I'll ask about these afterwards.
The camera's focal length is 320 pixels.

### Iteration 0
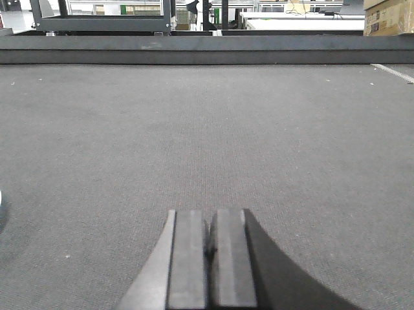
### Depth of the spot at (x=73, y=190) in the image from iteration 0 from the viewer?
371mm

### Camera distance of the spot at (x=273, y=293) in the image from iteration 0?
69mm


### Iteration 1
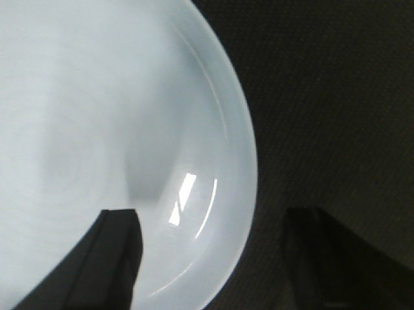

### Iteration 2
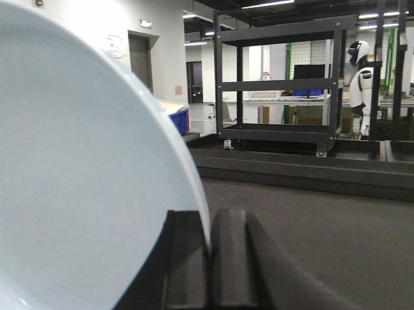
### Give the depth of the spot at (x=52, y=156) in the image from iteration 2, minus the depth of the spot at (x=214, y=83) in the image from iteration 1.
32mm

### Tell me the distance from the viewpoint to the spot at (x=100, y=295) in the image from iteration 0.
244mm

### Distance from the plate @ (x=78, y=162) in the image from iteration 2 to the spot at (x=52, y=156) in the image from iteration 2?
14mm

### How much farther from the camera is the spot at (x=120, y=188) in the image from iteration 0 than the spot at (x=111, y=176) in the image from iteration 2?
234mm

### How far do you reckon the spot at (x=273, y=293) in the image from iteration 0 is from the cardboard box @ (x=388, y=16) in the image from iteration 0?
1109mm

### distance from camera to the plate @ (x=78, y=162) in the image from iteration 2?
144mm

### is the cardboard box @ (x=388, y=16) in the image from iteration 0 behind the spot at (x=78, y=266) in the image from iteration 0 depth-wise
yes

